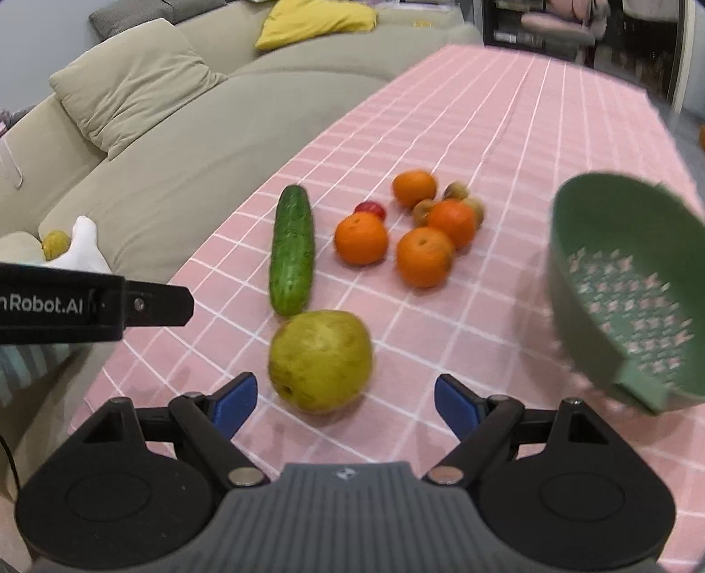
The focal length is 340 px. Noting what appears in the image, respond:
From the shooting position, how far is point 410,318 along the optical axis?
24.9 cm

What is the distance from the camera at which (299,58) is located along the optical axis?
800 millimetres

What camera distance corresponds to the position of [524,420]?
83 millimetres

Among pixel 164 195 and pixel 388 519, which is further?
pixel 164 195

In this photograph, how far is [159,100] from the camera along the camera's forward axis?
651 mm

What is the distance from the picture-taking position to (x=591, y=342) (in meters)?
0.145

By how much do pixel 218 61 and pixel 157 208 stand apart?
81.7 centimetres

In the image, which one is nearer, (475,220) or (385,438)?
(385,438)

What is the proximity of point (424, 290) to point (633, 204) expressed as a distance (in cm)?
20.4

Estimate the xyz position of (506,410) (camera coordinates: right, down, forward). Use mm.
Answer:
(42, 34, 82)

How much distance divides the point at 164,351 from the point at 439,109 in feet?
1.618

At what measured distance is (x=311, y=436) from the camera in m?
0.204

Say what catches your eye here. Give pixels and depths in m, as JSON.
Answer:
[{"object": "yellow-green pear", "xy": [320, 360], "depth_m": 0.178}, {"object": "cucumber", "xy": [292, 251], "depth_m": 0.265}, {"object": "pink checked tablecloth", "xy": [510, 128], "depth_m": 0.409}, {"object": "green colander", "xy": [633, 292], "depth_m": 0.225}]

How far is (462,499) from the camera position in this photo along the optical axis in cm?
4.7

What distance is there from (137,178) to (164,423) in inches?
22.39

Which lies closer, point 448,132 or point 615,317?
point 615,317

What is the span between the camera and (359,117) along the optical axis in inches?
19.00

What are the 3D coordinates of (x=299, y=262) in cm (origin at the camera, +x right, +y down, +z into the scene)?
(-4.1, -1.8, 26.0)
